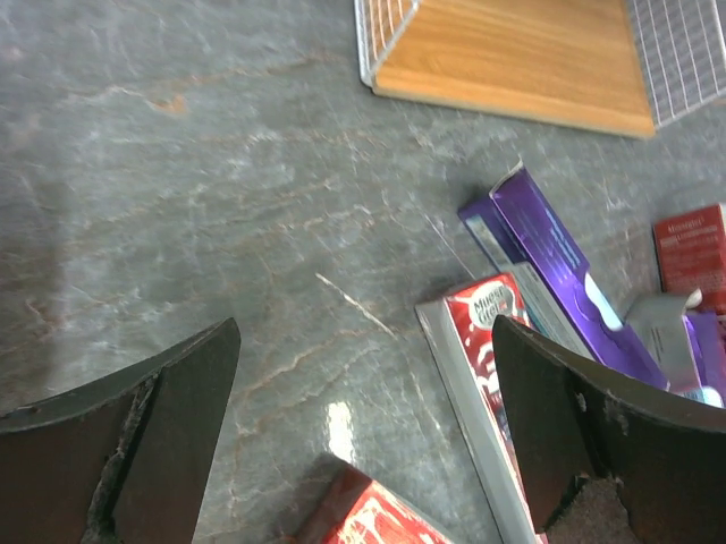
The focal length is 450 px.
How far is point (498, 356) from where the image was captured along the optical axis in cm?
14.3

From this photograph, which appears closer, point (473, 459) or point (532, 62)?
point (473, 459)

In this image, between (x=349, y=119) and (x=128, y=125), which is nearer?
(x=128, y=125)

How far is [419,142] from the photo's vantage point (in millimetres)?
332

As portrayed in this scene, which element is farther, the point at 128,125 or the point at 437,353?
the point at 437,353

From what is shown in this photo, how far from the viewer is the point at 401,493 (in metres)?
0.28

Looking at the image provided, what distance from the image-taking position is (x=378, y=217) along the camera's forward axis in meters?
0.31

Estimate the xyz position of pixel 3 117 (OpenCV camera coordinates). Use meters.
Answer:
(-0.195, -0.083, 0.235)

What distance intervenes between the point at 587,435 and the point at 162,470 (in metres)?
0.09

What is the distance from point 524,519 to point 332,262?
0.19 metres

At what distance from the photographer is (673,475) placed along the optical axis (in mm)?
61

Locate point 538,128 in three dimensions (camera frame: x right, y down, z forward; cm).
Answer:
(14.6, -12.5, 38.1)

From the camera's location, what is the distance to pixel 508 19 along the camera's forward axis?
372mm

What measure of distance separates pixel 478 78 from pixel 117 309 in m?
0.30

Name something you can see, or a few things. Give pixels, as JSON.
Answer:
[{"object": "red box", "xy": [488, 374]}]

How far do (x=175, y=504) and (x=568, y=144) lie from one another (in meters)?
0.40

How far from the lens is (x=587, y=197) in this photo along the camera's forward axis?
387mm

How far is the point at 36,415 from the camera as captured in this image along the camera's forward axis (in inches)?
2.90
